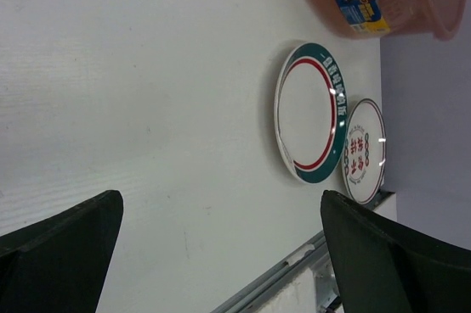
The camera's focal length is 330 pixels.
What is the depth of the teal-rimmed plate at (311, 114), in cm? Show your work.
Actual size ≈ 19.5 cm
Opposite edges: (311, 42), (311, 183)
Size in the image = 183 - 42 = 141 px
Distance from the camera = focal length · actual size / size in the image = 330 · 19.5 / 141 = 45.6 cm
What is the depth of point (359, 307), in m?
0.107
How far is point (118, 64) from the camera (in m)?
0.268
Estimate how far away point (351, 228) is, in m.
0.112
